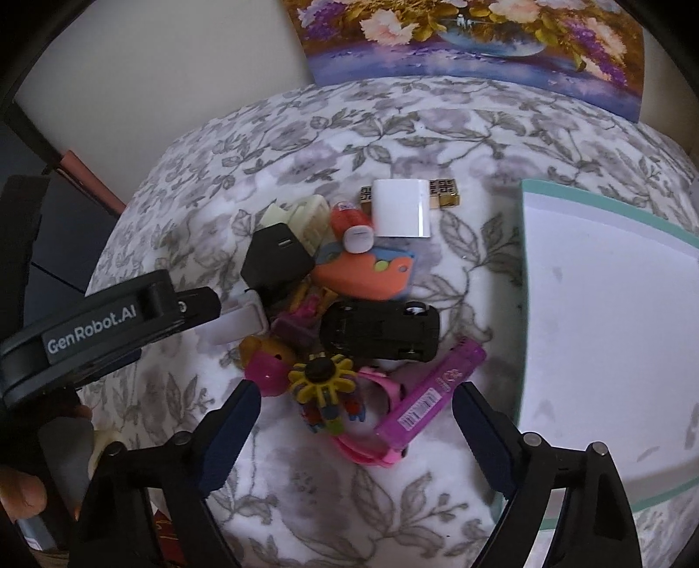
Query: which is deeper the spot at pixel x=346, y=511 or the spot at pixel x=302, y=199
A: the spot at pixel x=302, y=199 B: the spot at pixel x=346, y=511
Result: A
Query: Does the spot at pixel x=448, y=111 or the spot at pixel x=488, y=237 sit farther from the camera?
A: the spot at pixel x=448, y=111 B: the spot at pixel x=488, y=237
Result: A
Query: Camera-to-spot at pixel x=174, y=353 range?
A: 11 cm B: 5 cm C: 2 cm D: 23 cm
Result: D
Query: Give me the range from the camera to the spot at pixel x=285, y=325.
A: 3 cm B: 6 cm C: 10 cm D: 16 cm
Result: D
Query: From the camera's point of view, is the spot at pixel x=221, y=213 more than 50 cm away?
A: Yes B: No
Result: B
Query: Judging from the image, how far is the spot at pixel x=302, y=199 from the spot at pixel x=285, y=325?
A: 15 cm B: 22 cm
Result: A
